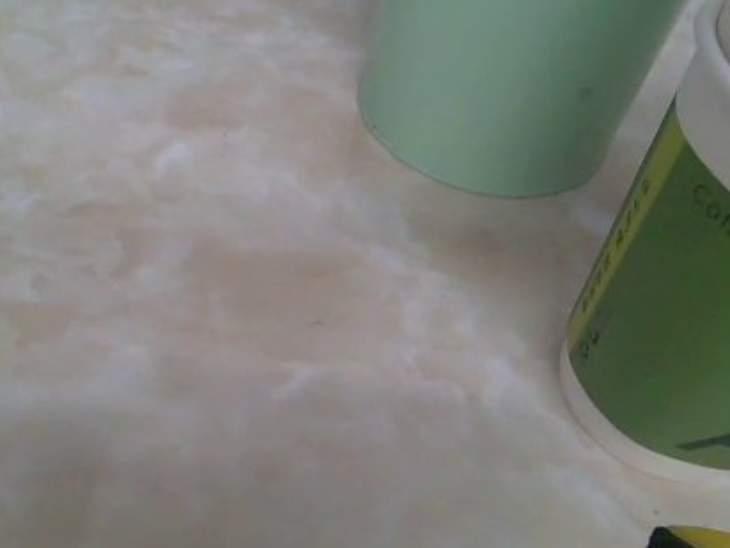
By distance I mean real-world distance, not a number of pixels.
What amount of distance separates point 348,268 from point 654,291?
9.9cm

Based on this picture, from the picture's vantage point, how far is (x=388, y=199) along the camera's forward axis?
10.19 inches

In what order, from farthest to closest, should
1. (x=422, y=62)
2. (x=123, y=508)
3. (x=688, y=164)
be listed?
(x=422, y=62)
(x=123, y=508)
(x=688, y=164)

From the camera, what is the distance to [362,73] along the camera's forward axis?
28.8cm

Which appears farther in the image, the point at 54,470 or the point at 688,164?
the point at 54,470

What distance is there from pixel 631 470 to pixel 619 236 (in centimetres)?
7.0

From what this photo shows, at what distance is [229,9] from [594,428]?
9.57 inches

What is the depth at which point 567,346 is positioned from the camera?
21.5cm

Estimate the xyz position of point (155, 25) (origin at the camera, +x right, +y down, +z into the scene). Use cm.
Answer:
(-9.4, -11.1, 30.8)

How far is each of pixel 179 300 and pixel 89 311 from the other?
0.028 m

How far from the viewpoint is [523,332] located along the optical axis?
0.229 meters

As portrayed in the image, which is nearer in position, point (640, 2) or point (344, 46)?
point (640, 2)

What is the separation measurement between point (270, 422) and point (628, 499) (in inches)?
3.98

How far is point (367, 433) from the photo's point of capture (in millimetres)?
197

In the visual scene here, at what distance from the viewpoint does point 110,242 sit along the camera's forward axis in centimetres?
22.5

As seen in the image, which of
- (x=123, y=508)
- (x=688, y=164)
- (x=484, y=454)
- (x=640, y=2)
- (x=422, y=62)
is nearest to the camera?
(x=688, y=164)

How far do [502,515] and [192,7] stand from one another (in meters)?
0.259

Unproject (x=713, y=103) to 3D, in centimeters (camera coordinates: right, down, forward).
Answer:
(6.5, -3.2, 13.9)

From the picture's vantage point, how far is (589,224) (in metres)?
0.267

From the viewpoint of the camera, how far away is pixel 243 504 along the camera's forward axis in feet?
0.582

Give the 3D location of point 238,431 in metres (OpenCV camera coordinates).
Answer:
(-0.035, 0.044, 0.190)

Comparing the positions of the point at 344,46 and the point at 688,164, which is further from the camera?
the point at 344,46

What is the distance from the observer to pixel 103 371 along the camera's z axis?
195 mm
